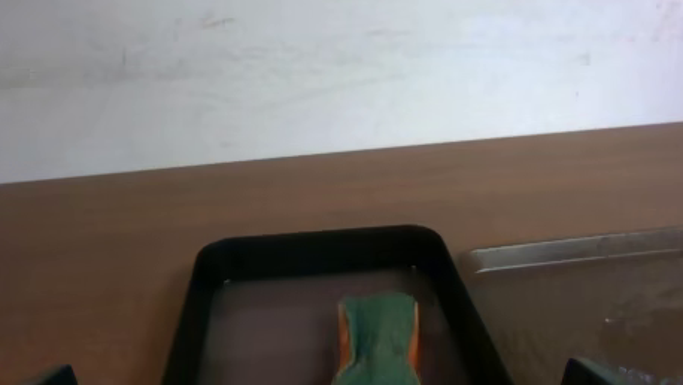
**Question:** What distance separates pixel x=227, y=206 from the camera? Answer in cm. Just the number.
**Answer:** 51.6

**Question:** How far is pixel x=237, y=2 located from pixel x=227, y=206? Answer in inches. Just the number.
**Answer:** 8.9

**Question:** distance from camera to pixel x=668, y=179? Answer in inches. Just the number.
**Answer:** 21.2

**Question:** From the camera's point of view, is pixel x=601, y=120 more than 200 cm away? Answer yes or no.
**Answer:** no

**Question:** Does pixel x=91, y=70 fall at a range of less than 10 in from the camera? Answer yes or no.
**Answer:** no

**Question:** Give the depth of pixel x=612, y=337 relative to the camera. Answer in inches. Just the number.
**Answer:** 13.0

